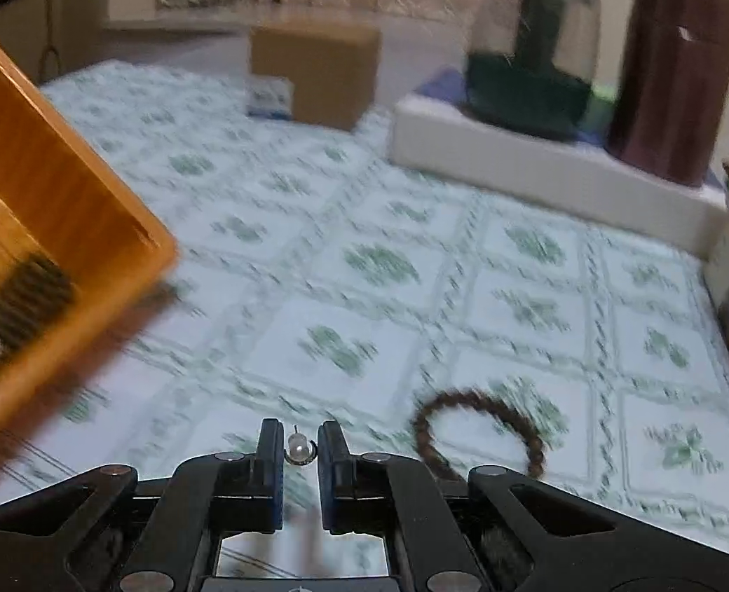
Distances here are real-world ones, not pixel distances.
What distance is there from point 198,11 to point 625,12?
4.478 feet

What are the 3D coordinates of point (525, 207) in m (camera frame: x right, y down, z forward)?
(0.146, -0.079, 0.452)

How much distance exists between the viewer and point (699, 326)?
1.108 feet

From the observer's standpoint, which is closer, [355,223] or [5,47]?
[355,223]

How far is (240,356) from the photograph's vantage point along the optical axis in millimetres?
259

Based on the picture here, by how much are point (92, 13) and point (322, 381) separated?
176.3cm

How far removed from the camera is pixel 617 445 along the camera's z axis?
24.1 cm

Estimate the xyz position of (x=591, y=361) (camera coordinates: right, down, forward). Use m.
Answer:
(0.137, 0.038, 0.292)

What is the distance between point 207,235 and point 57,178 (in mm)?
114

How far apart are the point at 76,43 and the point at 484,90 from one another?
5.211 feet

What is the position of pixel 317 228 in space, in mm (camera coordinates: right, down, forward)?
(-33, -48, 373)

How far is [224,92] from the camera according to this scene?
638 mm

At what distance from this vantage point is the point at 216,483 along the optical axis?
3.26 inches

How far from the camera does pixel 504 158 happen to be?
45.5cm

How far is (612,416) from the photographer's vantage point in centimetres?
25.7

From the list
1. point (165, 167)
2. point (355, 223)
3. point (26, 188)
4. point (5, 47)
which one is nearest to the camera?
point (26, 188)

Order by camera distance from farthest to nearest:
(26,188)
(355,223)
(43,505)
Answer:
(355,223) > (26,188) > (43,505)

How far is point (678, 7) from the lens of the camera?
0.36 metres

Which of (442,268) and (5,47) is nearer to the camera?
(442,268)

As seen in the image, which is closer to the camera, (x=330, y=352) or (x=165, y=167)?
(x=330, y=352)

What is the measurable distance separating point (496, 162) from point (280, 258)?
9.32 inches

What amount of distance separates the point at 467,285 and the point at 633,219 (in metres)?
0.22

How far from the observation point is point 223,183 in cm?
41.5
